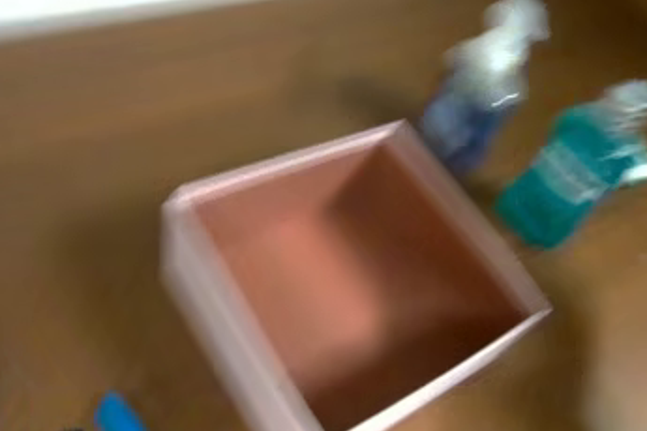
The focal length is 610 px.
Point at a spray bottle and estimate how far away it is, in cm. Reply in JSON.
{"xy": [482, 92], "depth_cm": 55.6}
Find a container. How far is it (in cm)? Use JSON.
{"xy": [353, 289], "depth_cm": 50.3}
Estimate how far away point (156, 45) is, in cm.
59.4
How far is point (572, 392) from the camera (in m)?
0.514
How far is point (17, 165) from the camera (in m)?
0.474
